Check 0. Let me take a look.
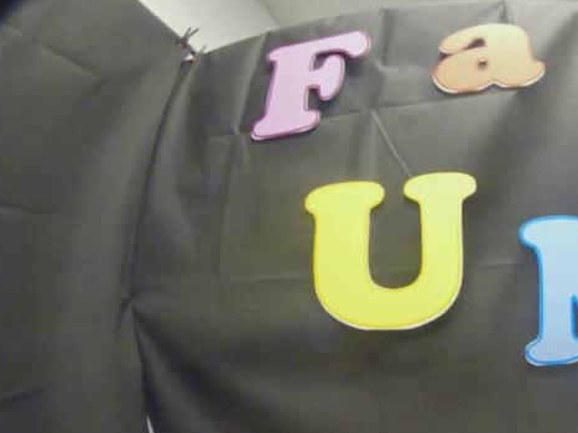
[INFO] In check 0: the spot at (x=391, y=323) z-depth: 0.760 meters
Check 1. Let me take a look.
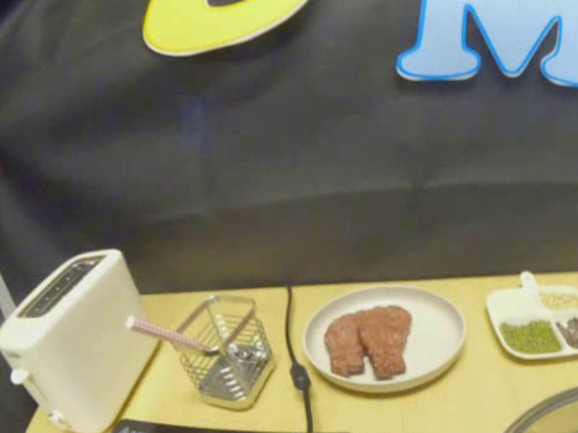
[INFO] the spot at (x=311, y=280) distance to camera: 0.711 meters
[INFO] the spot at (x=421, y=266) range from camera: 0.650 meters
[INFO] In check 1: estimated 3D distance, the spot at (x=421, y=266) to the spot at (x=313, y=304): 0.202 meters
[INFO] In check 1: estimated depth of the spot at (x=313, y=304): 0.633 meters
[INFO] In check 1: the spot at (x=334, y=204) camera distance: 0.650 meters
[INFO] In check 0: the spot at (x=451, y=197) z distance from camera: 0.785 meters
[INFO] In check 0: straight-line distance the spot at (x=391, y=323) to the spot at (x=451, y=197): 0.328 meters
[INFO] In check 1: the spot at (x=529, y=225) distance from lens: 0.574 meters
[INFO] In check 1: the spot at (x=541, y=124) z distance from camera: 0.520 meters
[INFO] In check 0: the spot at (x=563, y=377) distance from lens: 0.570 meters
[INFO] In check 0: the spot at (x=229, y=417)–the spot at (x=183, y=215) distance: 0.589 meters
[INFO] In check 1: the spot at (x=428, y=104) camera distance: 0.562 meters
